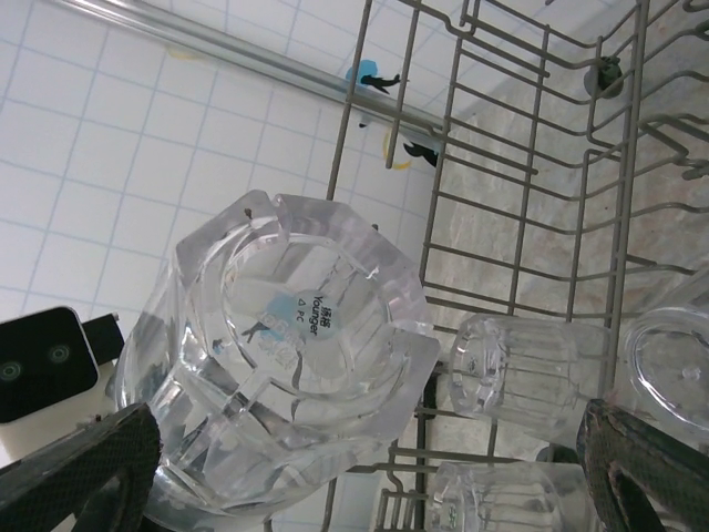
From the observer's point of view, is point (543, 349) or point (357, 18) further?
point (357, 18)

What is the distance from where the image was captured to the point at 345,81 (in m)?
0.691

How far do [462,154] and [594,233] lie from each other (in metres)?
0.304

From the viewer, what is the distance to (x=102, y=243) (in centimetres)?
59.4

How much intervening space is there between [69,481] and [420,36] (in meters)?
0.599

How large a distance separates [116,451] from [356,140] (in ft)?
2.278

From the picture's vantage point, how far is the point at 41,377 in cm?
18.7

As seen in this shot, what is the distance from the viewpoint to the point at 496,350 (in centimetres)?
26.2

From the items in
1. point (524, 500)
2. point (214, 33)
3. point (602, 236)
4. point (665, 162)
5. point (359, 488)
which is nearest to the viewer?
point (524, 500)

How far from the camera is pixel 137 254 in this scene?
1.997 feet

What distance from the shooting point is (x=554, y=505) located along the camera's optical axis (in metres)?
0.252

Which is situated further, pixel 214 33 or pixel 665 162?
pixel 214 33

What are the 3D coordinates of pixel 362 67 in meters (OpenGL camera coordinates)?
(0.006, 0.299, -0.648)

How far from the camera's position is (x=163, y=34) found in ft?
2.009

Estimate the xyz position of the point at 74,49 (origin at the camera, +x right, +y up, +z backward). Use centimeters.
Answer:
(-39.2, 30.0, -59.2)

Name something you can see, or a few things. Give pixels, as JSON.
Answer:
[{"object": "clear tumbler", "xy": [299, 344]}]

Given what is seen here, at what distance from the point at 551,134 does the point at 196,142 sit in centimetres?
48.4

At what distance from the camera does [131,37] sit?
616mm
